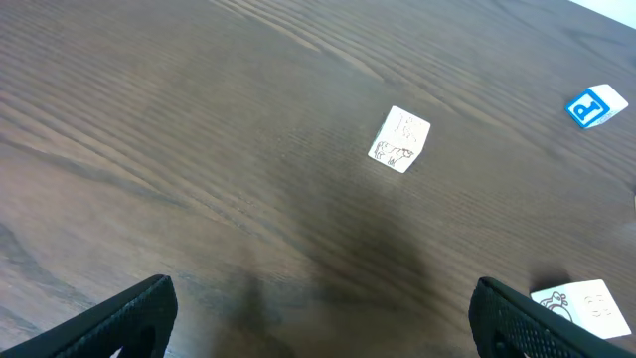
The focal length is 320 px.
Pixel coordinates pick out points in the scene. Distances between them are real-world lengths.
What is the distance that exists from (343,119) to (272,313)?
0.15m

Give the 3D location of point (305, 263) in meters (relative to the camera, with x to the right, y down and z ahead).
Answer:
(-0.009, 0.049, 0.191)

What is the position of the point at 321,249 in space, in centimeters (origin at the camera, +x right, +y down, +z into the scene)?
(0.0, 4.3, 19.8)

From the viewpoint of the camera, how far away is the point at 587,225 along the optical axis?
0.26 metres

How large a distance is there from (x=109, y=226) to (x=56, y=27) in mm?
172

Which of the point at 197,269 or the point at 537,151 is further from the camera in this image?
the point at 537,151

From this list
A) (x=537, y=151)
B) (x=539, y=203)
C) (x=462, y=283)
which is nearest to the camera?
(x=462, y=283)

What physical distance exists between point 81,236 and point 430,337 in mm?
202

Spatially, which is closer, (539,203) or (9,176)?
(9,176)

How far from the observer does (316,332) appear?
17.3 centimetres

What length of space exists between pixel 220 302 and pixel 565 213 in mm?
268

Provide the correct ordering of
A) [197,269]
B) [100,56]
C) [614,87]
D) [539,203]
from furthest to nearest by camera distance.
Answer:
1. [614,87]
2. [539,203]
3. [100,56]
4. [197,269]

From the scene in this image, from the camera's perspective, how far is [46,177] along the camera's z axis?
183 mm

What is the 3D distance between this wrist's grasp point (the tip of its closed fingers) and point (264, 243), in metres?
0.10

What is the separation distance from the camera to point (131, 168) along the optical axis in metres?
0.20

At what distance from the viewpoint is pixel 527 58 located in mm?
364

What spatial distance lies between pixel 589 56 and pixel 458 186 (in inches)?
12.62

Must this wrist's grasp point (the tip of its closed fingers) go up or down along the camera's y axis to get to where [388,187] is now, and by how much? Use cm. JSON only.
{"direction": "up", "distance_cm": 2.8}

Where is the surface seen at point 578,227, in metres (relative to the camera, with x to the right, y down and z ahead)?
(0.205, 0.038, 0.253)

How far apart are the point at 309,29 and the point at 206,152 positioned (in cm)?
16.5

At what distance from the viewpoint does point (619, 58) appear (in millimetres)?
414

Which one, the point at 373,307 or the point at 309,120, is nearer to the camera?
the point at 373,307

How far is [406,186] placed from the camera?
9.26 inches

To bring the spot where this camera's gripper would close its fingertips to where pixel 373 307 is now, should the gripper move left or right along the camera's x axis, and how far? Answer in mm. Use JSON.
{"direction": "right", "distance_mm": 31}

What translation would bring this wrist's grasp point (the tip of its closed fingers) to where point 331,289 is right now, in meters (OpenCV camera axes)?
(0.007, 0.030, 0.092)

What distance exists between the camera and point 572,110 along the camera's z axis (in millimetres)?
322

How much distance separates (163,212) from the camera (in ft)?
0.61
